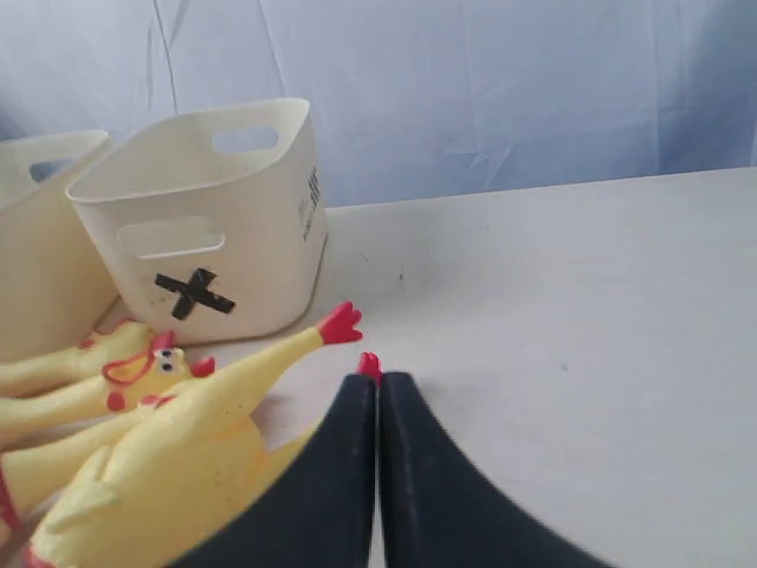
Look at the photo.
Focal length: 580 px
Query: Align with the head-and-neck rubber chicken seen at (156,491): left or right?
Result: left
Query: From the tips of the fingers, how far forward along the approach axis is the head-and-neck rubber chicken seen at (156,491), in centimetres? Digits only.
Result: 11.6
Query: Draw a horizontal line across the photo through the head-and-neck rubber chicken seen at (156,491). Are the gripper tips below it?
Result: no
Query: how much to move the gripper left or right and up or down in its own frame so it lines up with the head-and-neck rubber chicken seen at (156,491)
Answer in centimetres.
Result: left by 9.9, then down by 12.3
